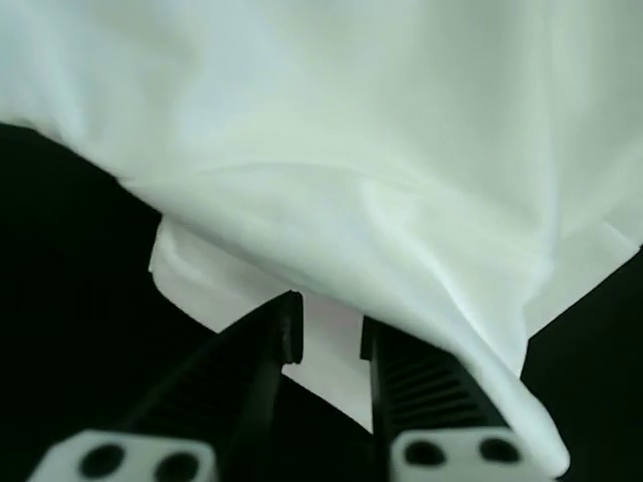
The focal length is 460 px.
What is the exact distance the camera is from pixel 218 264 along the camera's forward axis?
15.6 centimetres

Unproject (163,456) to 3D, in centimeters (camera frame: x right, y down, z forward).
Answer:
(-2.8, 3.9, 8.2)

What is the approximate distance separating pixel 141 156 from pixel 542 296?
0.14 m

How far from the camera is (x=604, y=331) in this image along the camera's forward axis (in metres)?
0.16

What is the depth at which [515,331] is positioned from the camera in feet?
0.54

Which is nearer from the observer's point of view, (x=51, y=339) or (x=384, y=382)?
(x=384, y=382)

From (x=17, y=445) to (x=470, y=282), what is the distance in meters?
0.19

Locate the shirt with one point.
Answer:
(332, 130)

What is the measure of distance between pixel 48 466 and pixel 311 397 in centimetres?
10.2

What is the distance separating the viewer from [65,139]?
0.467 ft

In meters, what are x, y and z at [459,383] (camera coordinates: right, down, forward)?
(0.032, 0.034, 0.105)

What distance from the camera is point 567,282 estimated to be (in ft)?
0.50

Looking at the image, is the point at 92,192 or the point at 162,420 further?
the point at 92,192

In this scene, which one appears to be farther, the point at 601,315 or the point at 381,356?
the point at 601,315

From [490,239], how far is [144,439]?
4.80 inches

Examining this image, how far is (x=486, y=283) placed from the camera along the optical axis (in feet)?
0.52

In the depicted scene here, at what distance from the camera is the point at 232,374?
110 mm

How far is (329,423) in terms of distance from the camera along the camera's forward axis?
174mm
